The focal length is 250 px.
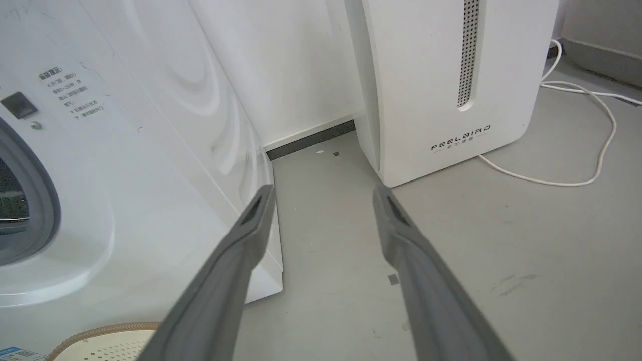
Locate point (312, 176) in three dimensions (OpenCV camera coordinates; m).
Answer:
(-0.022, -0.004, 0.781)

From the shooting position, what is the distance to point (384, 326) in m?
0.427

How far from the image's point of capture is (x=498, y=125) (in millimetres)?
559

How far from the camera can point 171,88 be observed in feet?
1.095

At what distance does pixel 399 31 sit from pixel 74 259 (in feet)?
1.991

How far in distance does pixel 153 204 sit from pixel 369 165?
566 mm

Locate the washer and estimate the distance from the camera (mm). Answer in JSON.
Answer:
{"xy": [125, 150], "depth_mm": 252}

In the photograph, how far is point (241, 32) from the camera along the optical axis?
64.5 cm

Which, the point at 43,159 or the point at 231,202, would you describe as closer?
the point at 43,159

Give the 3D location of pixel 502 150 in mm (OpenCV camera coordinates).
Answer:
(473, -72, 623)

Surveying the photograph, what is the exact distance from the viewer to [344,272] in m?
0.520

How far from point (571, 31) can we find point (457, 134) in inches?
26.96

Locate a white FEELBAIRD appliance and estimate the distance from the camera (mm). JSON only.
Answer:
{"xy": [451, 80], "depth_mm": 452}

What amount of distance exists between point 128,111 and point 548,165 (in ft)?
2.576

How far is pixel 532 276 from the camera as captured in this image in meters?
0.411

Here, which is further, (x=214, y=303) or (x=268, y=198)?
(x=268, y=198)

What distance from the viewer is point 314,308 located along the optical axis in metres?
0.484

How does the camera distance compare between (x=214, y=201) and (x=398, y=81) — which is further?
(x=398, y=81)

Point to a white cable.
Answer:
(613, 126)

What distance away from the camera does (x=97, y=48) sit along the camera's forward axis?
0.706 ft
